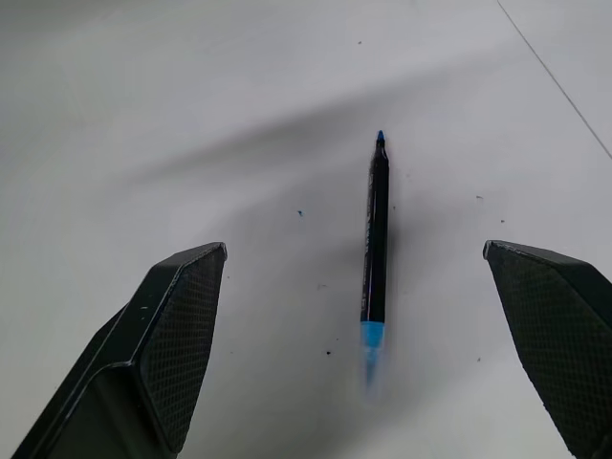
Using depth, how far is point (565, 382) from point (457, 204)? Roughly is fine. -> 15 cm.
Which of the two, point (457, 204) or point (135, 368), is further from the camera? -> Point (457, 204).
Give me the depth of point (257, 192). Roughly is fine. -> 20 cm.
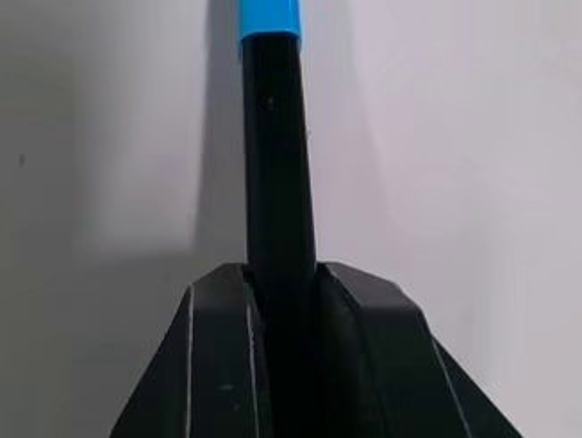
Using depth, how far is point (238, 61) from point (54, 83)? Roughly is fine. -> 3 cm.
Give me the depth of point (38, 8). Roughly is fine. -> 12 cm.
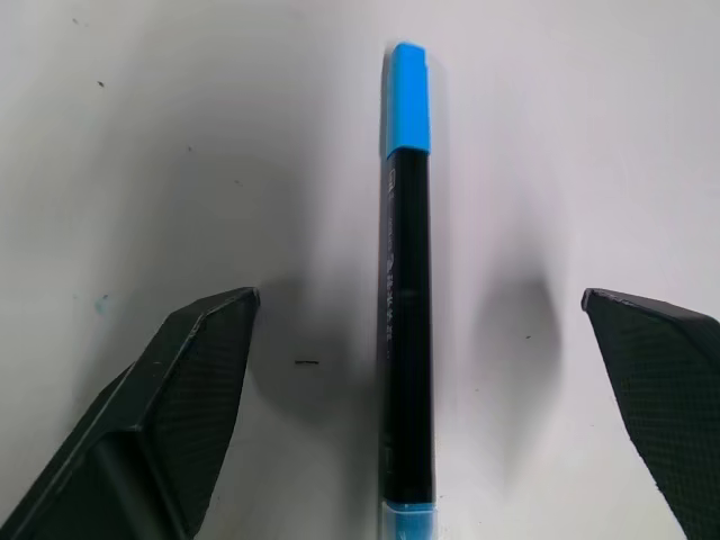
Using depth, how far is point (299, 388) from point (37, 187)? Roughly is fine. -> 8 cm.
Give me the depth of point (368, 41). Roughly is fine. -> 13 cm.
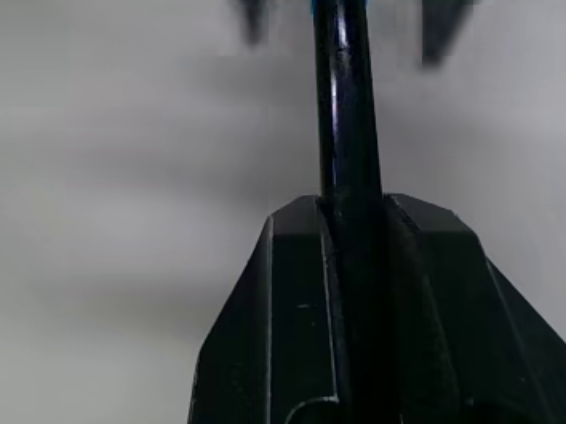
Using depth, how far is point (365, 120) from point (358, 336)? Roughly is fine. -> 3 cm.
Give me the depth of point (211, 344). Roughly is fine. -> 7 cm.
